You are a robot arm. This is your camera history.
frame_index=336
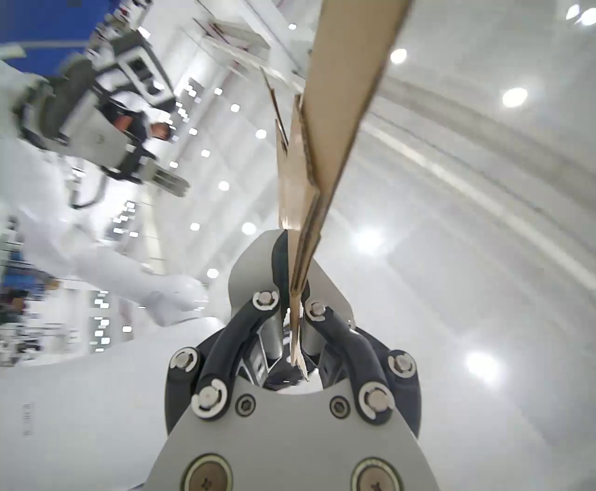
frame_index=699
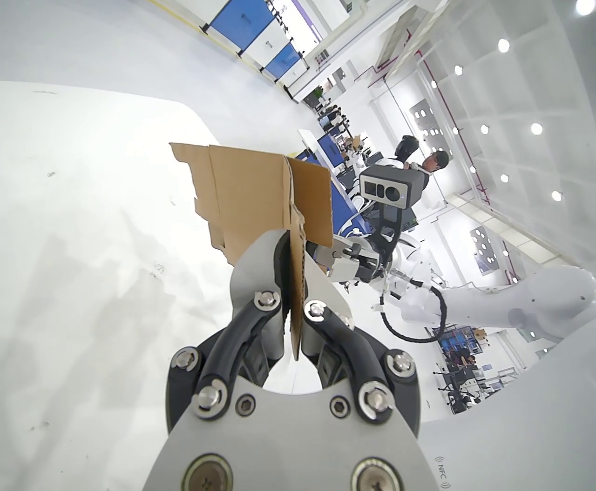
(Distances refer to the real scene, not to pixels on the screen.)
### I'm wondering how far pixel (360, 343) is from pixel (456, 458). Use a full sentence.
The distance separating pixel (456, 458) and pixel (360, 343) is roughly 0.37 m.

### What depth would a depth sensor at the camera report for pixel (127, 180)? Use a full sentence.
The camera sees pixel (127, 180) at a depth of 0.33 m.

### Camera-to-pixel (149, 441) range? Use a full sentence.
The range from the camera to pixel (149, 441) is 0.21 m.

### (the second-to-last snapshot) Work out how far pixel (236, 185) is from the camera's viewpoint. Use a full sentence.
The estimated depth of pixel (236, 185) from the camera is 6.31 m.

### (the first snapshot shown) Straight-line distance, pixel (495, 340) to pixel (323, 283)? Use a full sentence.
The Euclidean distance from pixel (495, 340) to pixel (323, 283) measures 3.75 m.

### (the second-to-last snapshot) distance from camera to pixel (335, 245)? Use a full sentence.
The z-distance from the camera to pixel (335, 245) is 4.62 m.

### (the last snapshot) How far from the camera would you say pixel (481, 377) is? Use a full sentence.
The depth of pixel (481, 377) is 5.26 m.

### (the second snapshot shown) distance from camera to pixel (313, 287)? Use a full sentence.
As far as I can tell, pixel (313, 287) is 0.10 m from the camera.

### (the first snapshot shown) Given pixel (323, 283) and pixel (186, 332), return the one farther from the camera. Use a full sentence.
Depth comparison of pixel (323, 283) and pixel (186, 332): the farther is pixel (186, 332).

